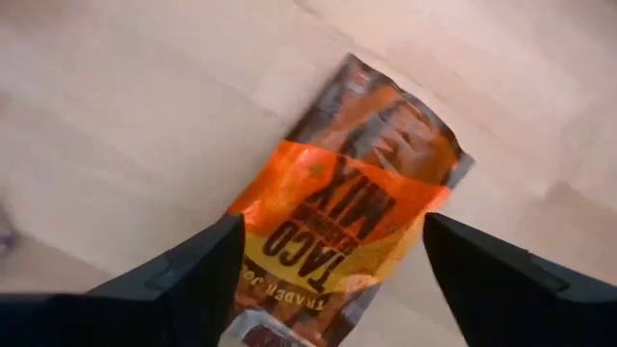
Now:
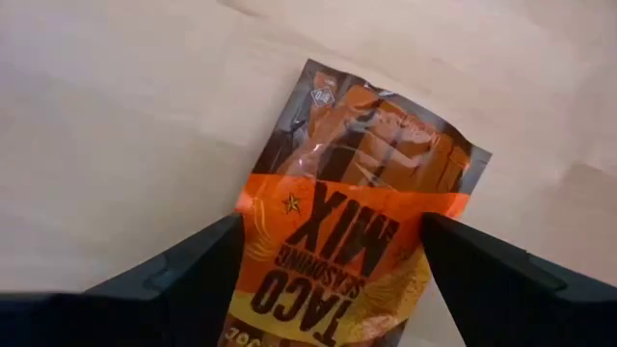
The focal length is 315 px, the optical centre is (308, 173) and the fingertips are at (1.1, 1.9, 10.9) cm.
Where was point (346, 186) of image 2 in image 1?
[361, 164]
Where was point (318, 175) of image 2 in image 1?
[341, 151]
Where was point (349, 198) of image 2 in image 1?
[362, 173]
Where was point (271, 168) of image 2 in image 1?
[302, 137]
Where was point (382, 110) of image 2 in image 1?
[401, 108]
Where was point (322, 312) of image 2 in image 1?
[319, 263]
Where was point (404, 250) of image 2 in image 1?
[394, 224]
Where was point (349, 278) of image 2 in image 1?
[347, 238]
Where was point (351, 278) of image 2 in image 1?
[349, 238]
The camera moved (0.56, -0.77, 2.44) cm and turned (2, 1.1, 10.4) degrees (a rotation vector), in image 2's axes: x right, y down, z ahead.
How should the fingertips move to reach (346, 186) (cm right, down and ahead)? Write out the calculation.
In image 1: (361, 164)
Lens distortion: small
With the camera's turn undone = (361, 164) rotated by (-2, -1.1, -10.4) degrees = (353, 166)
Shift in y = 166 - 186 = -20 px
Pixels from centre = 166 - 173 = -7 px
Depth = (focal length · move down - pixels from centre · move ahead) / shift = (315 · (-0.77) - (-7) · 2.44) / (-20) = (-242.55 - (-17.08)) / (-20) = -225.47 / (-20) = 11.3 cm
Right of the camera = (x - centre x) · depth / focal length = (346 - 308) · 11.3 / 315 = 1.4 cm
Down from the camera = (y - centre y) · depth / focal length = (186 - 173) · 11.3 / 315 = 0.5 cm
From the fingertips = (right, down, depth) - fingertips = (1.4, 0.5, 11.3) - (1.1, 1.9, 10.9) = (0.3, -1.4, 0.4) cm
Between the fingers? maybe
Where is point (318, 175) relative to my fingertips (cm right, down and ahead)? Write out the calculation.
In image 1: (341, 151)
Lens distortion: small
With the camera's turn undone = (341, 151) rotated by (-2, -1.1, -10.4) degrees = (331, 157)
Shift in y = 157 - 175 = -18 px
Pixels from centre = 157 - 173 = -16 px
Depth = (focal length · move down - pixels from centre · move ahead) / shift = (315 · (-0.77) - (-16) · 2.44) / (-18) = (-242.55 - (-39.04)) / (-18) = -203.51 / (-18) = 11.3 cm
Right of the camera = (x - centre x) · depth / focal length = (318 - 308) · 11.3 / 315 = 0.4 cm
Down from the camera = (y - centre y) · depth / focal length = (175 - 173) · 11.3 / 315 = 0.1 cm
From the fingertips = (right, down, depth) - fingertips = (0.4, 0.1, 11.3) - (1.1, 1.9, 10.9) = (-0.7, -1.8, 0.4) cm
Between the fingers? maybe
